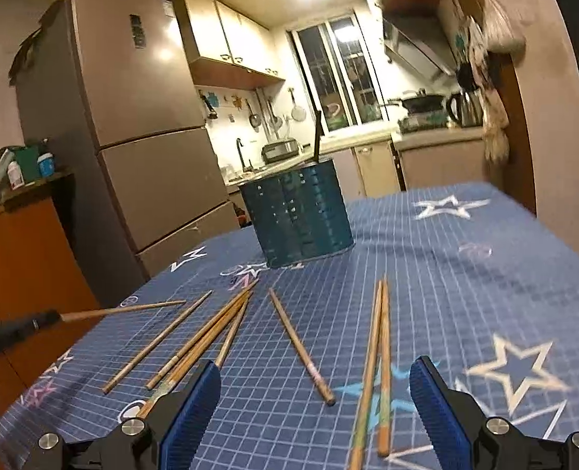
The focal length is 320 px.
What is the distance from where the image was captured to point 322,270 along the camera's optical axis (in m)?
0.438

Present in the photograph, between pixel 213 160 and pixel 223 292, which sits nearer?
pixel 223 292

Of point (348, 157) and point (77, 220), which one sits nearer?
point (77, 220)

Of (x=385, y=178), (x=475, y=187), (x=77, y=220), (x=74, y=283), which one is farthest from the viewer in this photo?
(x=385, y=178)

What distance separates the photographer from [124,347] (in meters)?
0.401

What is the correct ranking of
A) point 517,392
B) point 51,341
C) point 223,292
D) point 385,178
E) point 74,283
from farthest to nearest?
point 385,178 → point 74,283 → point 51,341 → point 223,292 → point 517,392

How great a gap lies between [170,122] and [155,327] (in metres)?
0.916

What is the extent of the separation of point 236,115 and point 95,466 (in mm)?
3131

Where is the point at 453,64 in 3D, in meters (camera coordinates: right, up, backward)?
(1.045, 1.177, -1.708)

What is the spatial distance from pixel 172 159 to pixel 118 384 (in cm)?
93.5

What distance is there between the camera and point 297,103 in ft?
10.913

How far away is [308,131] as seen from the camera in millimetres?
3401

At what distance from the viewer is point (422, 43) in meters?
1.714

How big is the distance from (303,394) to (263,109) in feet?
11.499

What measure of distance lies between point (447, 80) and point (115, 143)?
6.947 feet

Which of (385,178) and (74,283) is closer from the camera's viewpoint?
(74,283)

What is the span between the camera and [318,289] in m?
0.382

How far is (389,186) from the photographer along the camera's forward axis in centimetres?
289.3

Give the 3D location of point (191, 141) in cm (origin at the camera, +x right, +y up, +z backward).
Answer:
(-39.4, 38.2, -121.0)

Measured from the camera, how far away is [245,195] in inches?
19.30

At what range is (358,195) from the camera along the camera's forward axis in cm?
303.7

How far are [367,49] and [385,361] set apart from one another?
11.807 ft

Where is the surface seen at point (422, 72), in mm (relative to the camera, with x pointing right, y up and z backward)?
(1044, 1374, -2225)
